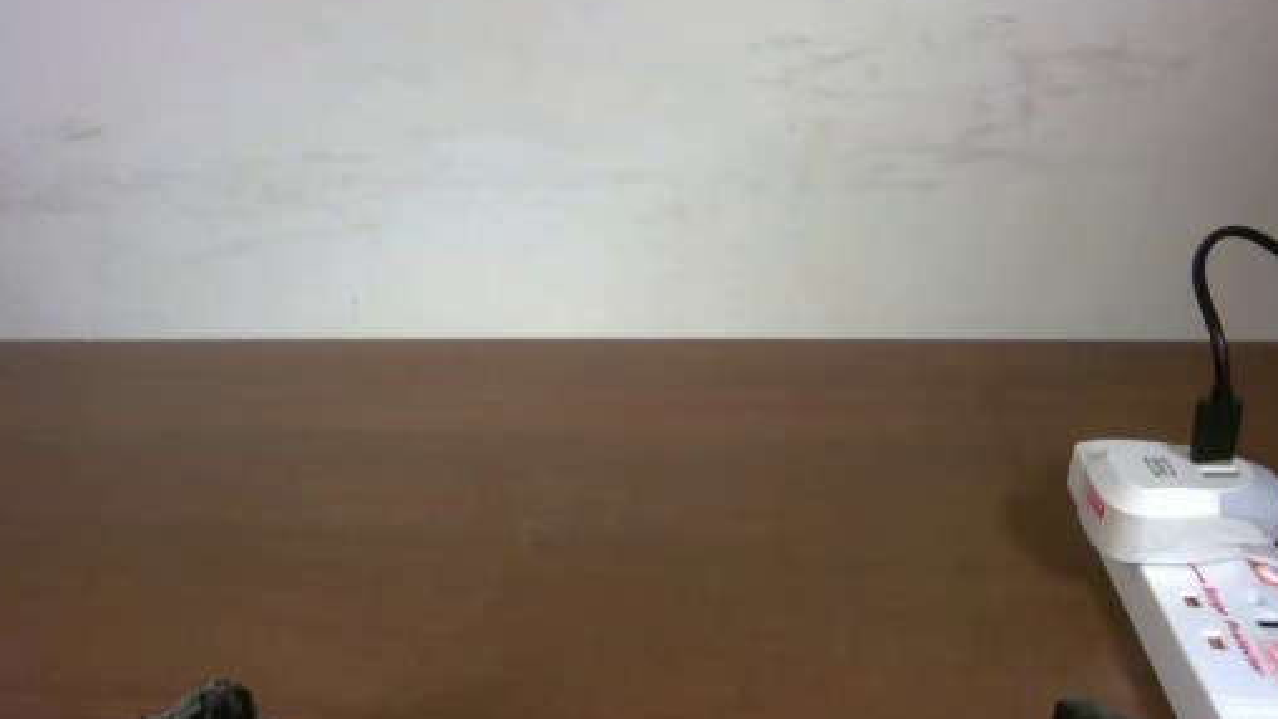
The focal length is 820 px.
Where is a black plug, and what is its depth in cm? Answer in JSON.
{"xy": [1213, 436], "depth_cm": 33.2}
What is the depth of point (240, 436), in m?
0.543
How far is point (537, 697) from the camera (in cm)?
32.6
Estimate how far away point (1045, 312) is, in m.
0.585
